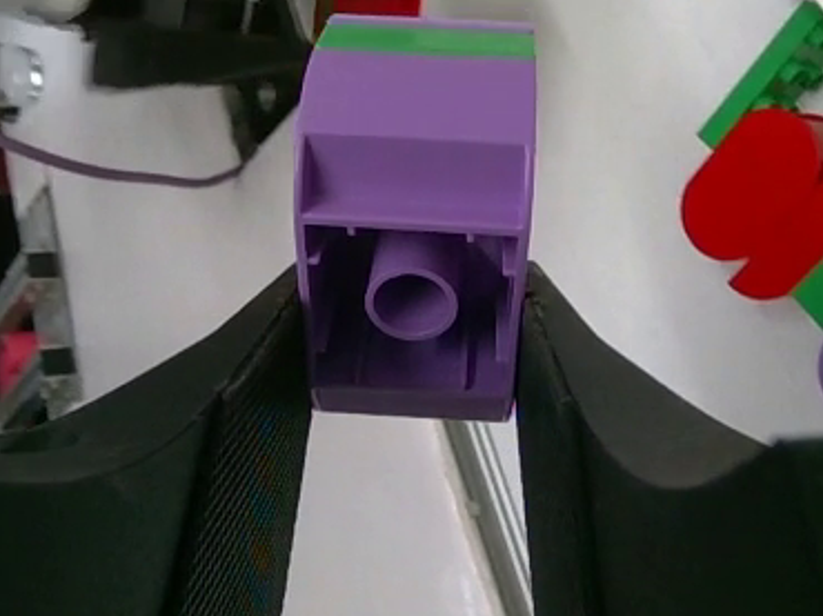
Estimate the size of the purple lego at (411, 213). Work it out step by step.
Physical size ≈ 6.0 cm
Endpoints: (402, 414), (421, 20)
Size in pixels = √((421 - 402)² + (414 - 20)²) = 394 px
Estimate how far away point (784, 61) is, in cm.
31.1
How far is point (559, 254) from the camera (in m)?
0.425
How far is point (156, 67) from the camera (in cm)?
27.5
